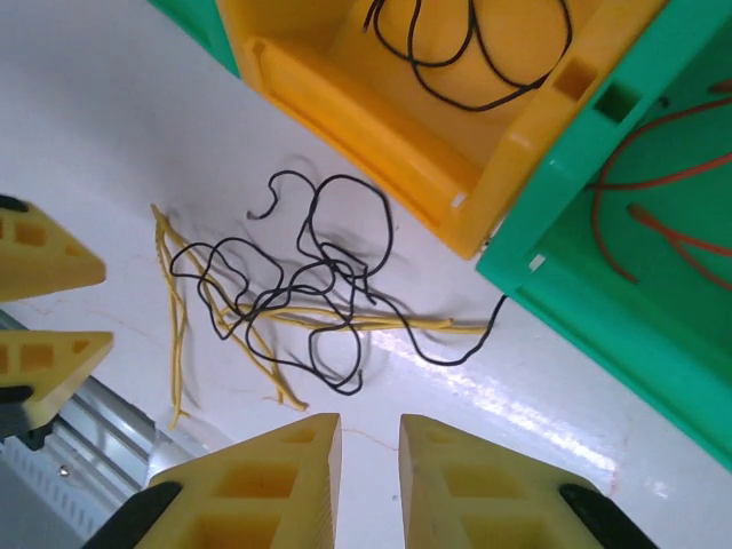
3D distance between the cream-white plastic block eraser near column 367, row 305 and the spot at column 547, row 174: Not in the image
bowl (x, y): No bowl in this image
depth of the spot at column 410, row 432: 8 centimeters
